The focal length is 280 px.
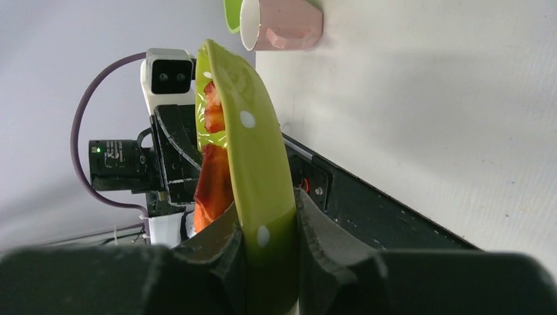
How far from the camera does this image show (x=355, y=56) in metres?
0.381

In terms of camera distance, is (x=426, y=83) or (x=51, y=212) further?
(x=51, y=212)

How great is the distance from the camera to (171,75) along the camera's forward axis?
294 mm

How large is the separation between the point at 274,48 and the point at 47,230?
0.700 metres

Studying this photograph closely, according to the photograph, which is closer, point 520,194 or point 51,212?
point 520,194

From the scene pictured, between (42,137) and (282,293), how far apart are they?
28.64 inches

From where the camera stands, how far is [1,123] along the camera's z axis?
0.574 metres

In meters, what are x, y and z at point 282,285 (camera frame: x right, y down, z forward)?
(0.001, 0.047, 0.105)

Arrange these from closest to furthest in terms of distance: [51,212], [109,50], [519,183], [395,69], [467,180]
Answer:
[519,183] < [467,180] < [395,69] < [109,50] < [51,212]

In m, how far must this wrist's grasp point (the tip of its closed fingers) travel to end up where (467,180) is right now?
0.213

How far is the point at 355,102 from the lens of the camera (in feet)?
1.289

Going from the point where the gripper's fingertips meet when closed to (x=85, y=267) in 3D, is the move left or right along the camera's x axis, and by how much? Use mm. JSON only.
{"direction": "left", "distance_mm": 21}

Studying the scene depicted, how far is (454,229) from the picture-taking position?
0.282m

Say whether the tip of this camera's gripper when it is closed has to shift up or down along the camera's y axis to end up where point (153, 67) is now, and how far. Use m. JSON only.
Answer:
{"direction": "up", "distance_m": 0.110}

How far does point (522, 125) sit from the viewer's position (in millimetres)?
222

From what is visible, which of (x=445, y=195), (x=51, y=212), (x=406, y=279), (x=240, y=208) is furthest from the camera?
(x=51, y=212)

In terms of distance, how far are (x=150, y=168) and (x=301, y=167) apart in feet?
0.895

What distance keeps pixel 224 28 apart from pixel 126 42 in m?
0.220

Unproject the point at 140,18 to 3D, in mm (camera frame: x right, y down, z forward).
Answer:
(-298, -304, 604)

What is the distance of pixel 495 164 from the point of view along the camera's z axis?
0.242m

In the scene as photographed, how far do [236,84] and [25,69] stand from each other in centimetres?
67.4

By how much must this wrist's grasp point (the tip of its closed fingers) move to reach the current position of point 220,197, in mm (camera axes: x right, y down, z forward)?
(-30, 2, 1)

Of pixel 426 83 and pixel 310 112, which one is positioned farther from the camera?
pixel 310 112

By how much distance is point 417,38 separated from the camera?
295 millimetres

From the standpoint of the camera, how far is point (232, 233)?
0.284 ft

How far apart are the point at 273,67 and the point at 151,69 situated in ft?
1.211

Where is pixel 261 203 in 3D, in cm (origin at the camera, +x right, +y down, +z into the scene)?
(-0.7, 1.6, 10.3)
